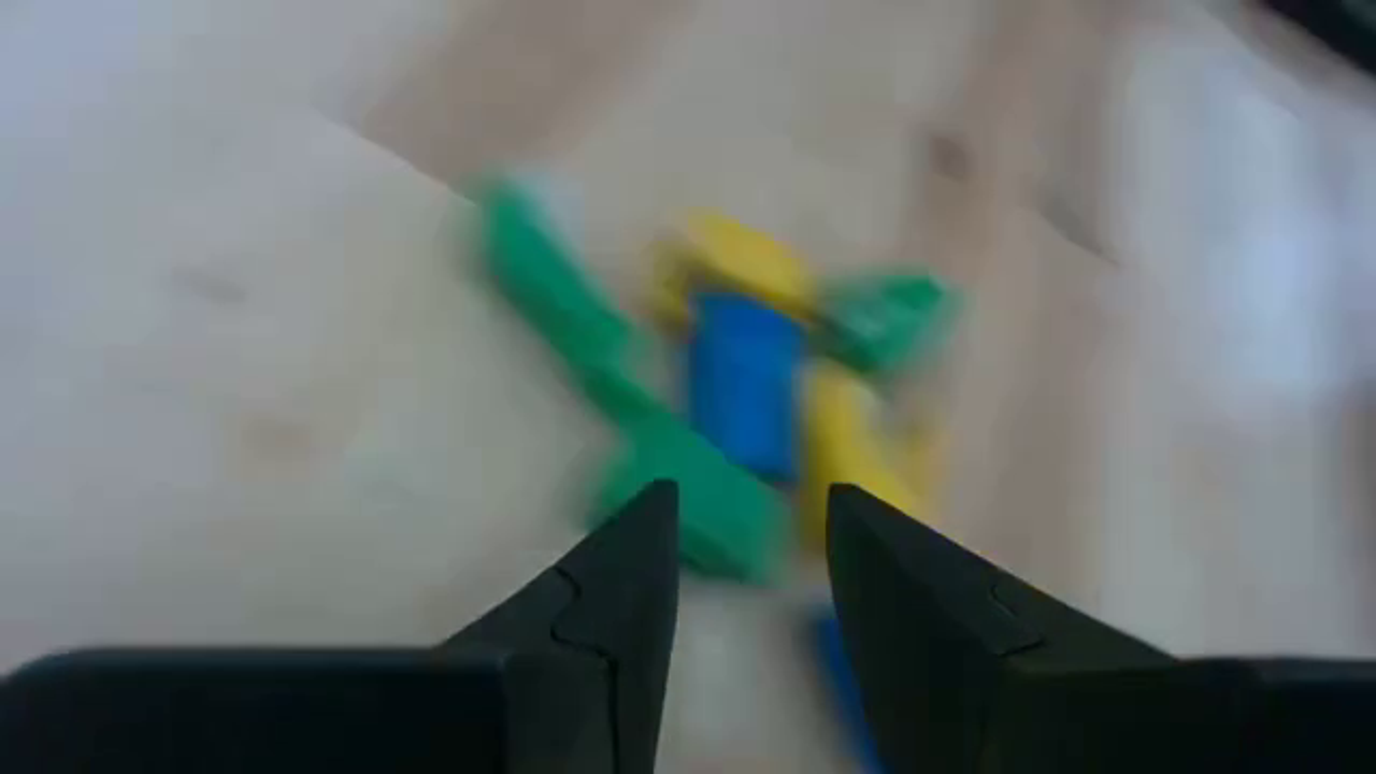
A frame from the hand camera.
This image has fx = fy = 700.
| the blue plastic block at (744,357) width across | 0.022 meters |
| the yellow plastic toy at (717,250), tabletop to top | 0.024 meters |
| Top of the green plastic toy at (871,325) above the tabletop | 0.015 meters |
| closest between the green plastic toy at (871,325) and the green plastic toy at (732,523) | the green plastic toy at (732,523) |
